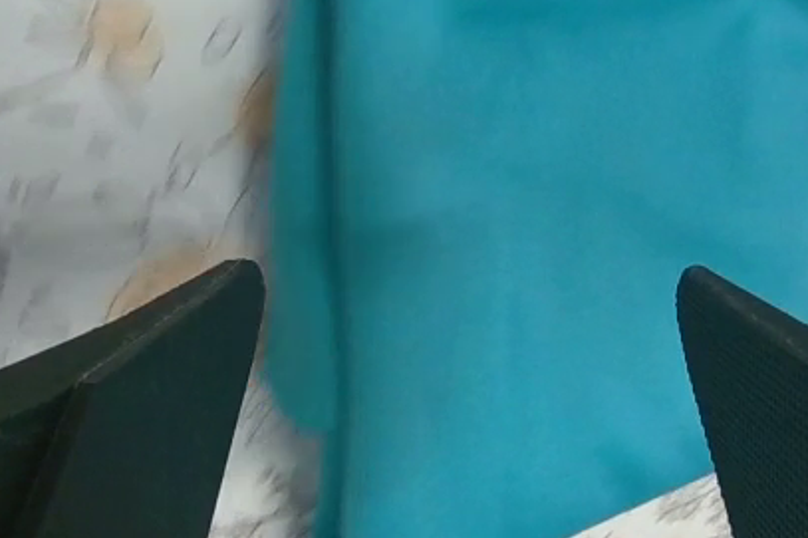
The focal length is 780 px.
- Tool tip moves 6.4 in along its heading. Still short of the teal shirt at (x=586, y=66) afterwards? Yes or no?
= No.
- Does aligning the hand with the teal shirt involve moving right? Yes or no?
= Yes.
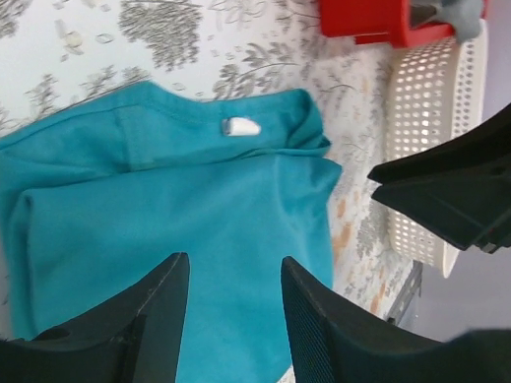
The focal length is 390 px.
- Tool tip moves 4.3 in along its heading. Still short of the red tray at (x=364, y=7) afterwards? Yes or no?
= Yes.
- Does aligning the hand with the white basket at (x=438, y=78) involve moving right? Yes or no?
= Yes.
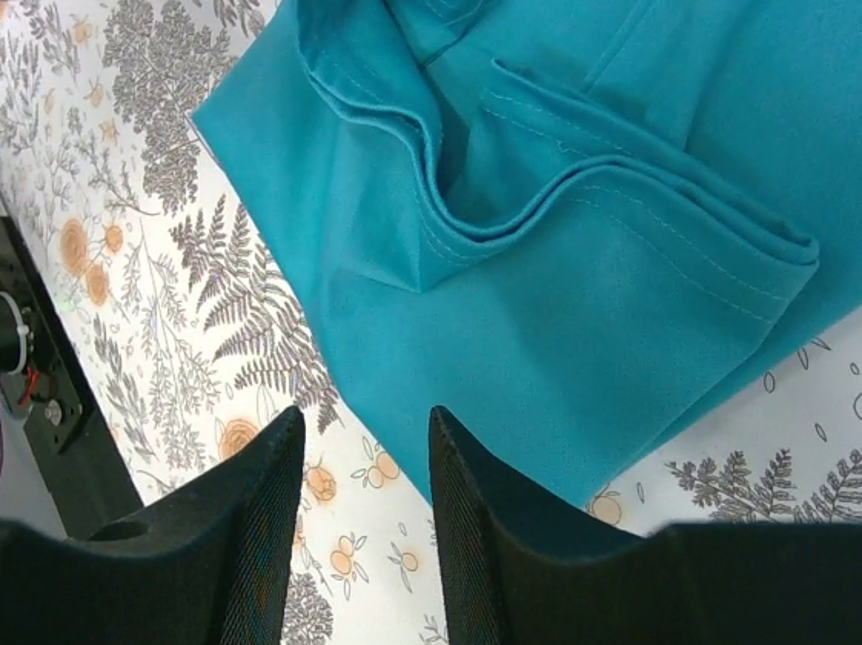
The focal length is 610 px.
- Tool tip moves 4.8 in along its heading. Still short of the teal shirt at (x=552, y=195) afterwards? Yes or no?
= No.
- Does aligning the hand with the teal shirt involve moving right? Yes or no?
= Yes.
